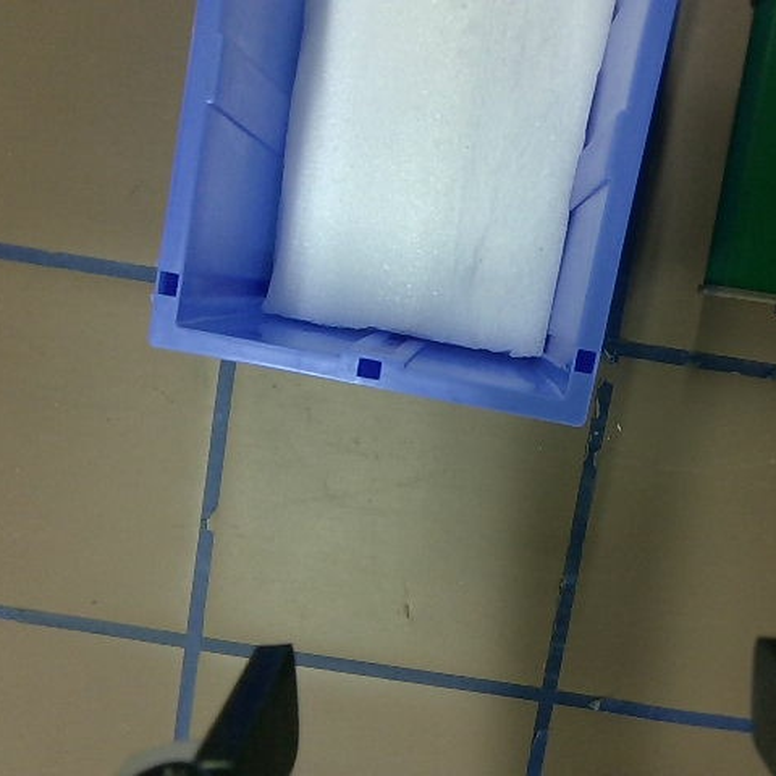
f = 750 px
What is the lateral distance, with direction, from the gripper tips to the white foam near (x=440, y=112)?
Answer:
2.6 cm to the left
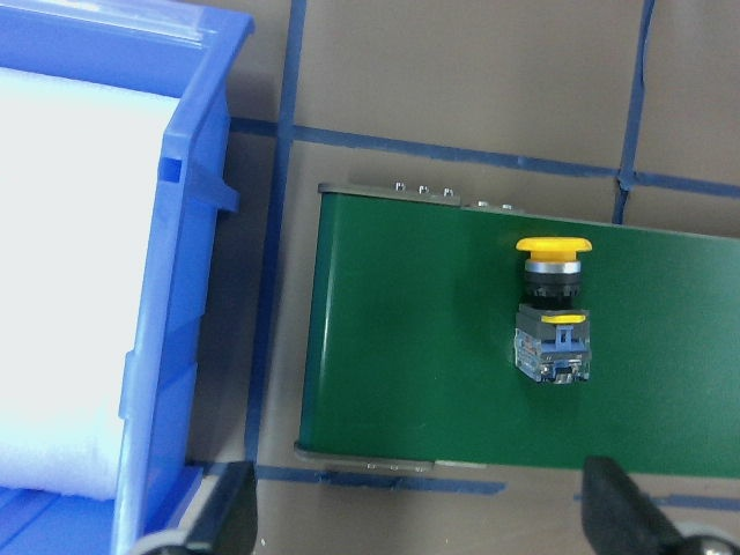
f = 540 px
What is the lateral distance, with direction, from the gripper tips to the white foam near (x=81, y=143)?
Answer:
19.1 cm to the left
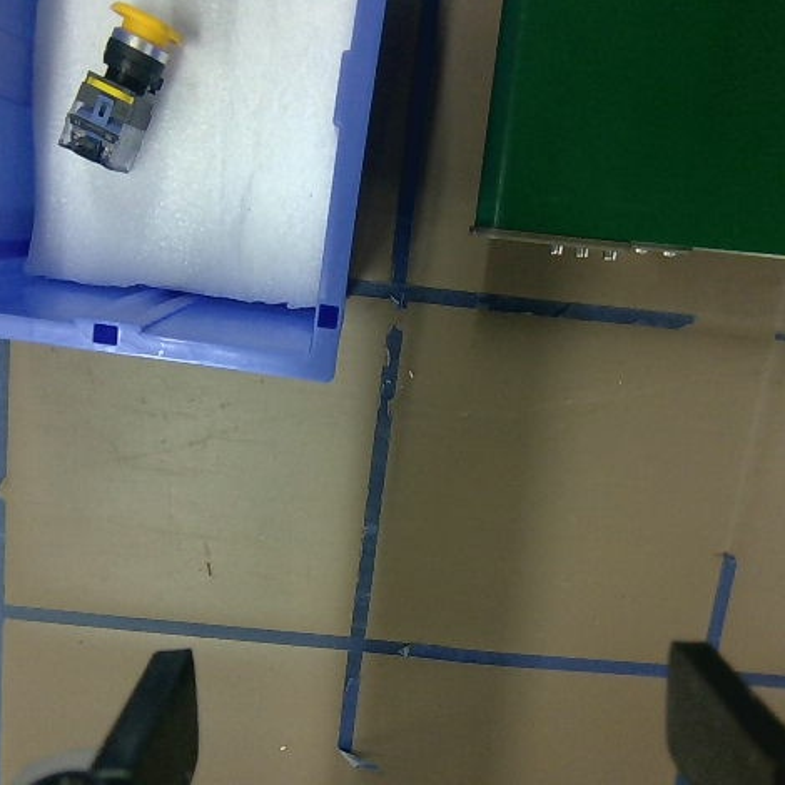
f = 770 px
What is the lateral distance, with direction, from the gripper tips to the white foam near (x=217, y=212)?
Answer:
9.7 cm to the left
